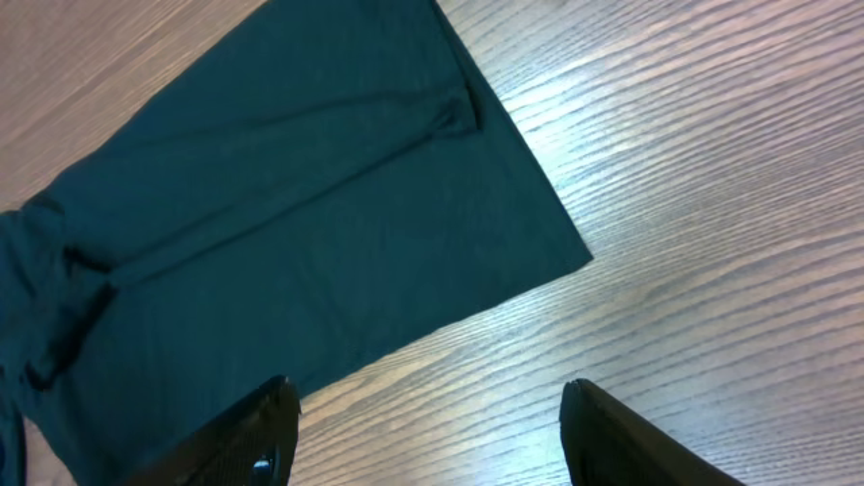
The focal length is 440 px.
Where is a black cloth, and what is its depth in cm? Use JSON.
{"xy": [313, 209], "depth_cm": 37.3}
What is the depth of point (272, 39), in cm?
37.9
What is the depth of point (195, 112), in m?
0.407
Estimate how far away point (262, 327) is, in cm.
39.6
